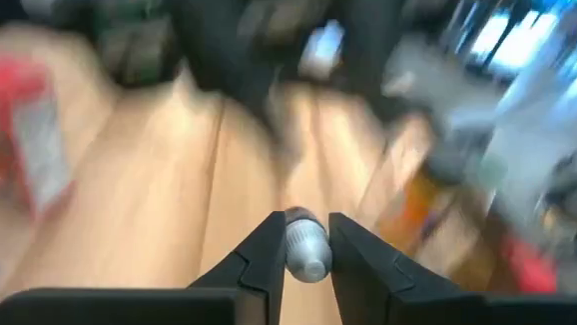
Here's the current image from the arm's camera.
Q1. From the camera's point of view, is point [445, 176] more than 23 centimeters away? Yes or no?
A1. Yes.

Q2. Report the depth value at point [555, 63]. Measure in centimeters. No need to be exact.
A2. Around 408 centimeters.

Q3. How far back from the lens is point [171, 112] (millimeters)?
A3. Around 449 millimeters.

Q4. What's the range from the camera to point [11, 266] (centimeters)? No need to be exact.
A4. Around 24 centimeters.

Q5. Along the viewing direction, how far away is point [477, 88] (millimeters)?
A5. Around 3639 millimeters.

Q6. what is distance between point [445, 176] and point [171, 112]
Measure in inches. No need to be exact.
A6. Around 14 inches.

